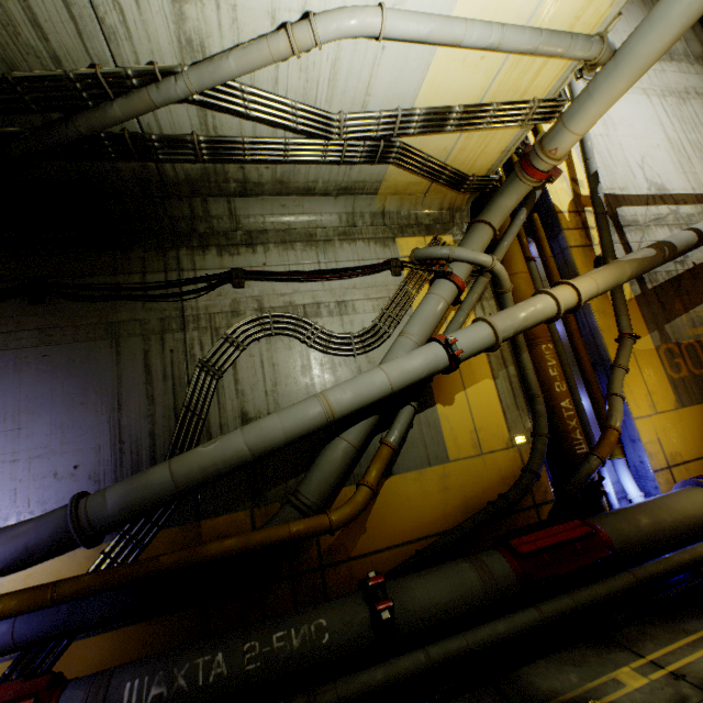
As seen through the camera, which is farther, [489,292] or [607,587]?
[489,292]

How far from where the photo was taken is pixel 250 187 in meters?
6.08

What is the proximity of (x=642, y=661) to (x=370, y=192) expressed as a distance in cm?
746

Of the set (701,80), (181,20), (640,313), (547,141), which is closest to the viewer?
(181,20)

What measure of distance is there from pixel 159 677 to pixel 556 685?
4024 millimetres

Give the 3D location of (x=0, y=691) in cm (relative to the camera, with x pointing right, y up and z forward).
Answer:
(-365, -353, 365)

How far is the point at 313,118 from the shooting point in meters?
4.86

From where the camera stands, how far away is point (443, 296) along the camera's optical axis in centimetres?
623

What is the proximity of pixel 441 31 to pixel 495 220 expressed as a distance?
3654 mm

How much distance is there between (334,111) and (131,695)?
7.30 meters

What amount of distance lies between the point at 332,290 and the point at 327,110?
2.80 m

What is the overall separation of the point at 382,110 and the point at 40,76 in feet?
13.2

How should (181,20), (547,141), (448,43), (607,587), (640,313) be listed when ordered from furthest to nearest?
(640,313), (547,141), (607,587), (448,43), (181,20)

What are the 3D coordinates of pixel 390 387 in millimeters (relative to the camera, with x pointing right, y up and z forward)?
(562, -515, 5070)

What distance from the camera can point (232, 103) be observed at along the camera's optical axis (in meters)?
4.45

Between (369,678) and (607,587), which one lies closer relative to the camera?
(369,678)

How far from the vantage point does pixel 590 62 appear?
471 cm

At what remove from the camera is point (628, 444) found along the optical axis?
7.44 m

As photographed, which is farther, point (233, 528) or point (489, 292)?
point (489, 292)

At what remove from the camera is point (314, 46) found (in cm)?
388

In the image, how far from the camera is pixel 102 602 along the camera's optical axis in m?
4.08

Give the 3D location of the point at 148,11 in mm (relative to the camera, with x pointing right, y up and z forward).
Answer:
(-2030, 3406, 3521)

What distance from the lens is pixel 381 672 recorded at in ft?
12.1
